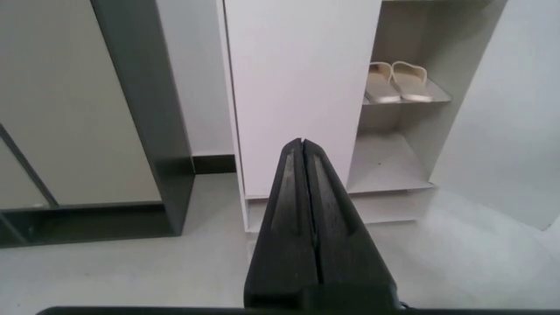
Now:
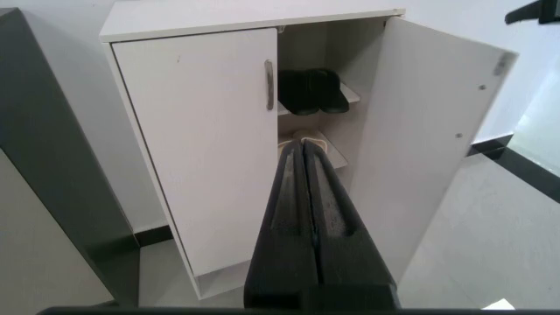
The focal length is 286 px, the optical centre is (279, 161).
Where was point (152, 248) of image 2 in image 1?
[208, 178]
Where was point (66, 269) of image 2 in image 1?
[120, 149]
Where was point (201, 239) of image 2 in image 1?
[266, 152]
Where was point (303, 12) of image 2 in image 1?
out of view
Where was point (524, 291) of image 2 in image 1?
out of view
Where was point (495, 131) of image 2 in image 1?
out of view
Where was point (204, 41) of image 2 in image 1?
out of view
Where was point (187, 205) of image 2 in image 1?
[260, 96]
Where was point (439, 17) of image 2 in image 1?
out of view
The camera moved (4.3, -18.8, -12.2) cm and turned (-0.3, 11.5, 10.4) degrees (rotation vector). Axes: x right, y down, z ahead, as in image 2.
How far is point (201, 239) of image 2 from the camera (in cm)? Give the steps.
Same point in image 1: (266, 152)
Lens distortion: small
With the camera's turn undone = (266, 152) rotated by (0.3, -11.5, -10.4) degrees = (206, 158)
Parallax in y = 158 - 239 = -81 px
Pixels from centre = 158 - 161 = -3 px
Depth = (focal length · move down - pixels from centre · move ahead) / parallax = (286 · (-18.8) - (-3) · (-12.2)) / (-81) = (-5376.8 - 36.6) / (-81) = -5413.4 / (-81) = 66.8 cm
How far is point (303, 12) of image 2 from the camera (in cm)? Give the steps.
Same point in image 1: out of view, so can't triangulate
Depth by eye ≈ 46.7 cm
